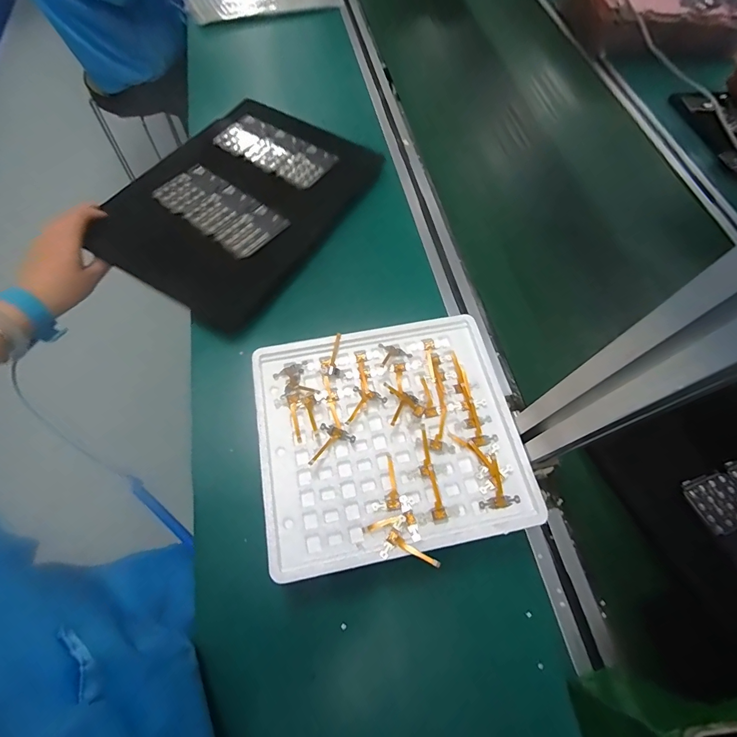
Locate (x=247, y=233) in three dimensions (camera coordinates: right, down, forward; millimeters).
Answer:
(-147, -165, 468)

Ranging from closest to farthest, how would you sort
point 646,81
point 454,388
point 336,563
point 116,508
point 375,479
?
point 336,563
point 375,479
point 454,388
point 116,508
point 646,81

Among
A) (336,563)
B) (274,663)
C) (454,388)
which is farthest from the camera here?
(274,663)

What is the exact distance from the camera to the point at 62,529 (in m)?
0.480

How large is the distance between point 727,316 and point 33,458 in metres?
0.877

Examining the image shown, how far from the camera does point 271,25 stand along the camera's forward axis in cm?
73.4

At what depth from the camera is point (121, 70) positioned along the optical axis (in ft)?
3.282

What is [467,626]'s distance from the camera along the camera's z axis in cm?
38.1

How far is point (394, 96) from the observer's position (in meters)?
0.661

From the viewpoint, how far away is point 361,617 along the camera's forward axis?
44.6 cm

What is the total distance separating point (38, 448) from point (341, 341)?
401 mm

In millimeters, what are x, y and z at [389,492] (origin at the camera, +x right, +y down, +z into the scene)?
(18, 106, 326)

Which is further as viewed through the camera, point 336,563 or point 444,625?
point 444,625

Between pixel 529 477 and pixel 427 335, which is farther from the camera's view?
pixel 427 335

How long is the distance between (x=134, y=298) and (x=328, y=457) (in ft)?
1.052

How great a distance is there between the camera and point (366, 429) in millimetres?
351

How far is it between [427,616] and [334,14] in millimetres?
1006

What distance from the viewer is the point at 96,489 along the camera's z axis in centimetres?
49.8

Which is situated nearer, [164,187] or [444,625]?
[444,625]

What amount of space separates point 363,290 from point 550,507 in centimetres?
36.3

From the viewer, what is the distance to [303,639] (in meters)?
0.455

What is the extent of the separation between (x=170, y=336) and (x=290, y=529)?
32.0 centimetres

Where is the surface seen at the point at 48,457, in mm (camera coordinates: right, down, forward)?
(-392, 109, 470)
